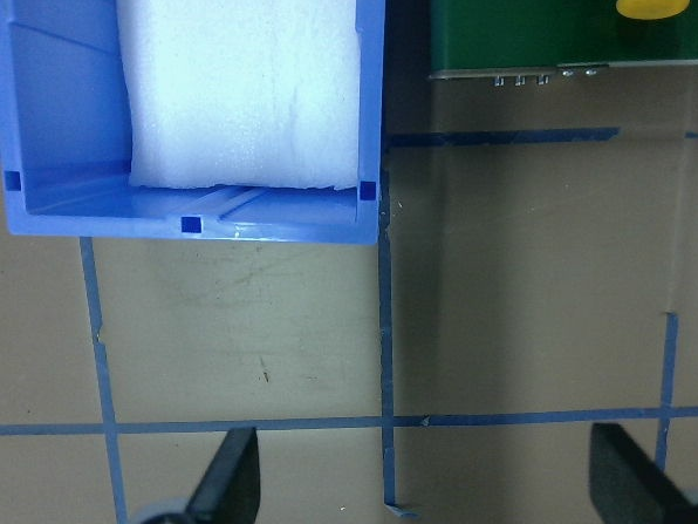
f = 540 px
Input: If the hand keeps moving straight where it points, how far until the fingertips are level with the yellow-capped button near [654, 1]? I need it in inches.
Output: 7.0
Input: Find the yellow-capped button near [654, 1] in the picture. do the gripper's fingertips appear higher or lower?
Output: lower
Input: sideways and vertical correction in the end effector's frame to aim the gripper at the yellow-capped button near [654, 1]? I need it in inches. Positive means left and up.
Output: [-5.8, 7.1]
